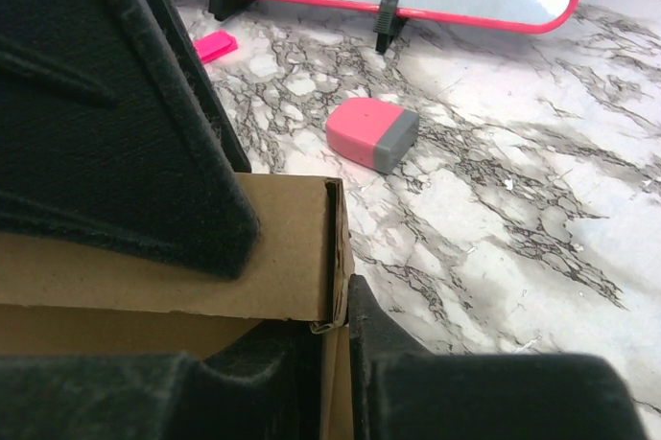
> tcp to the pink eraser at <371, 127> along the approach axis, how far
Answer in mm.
133mm in the pointing direction.
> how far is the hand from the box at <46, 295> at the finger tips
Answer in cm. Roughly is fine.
Roughly 9cm.
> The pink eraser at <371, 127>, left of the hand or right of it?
right
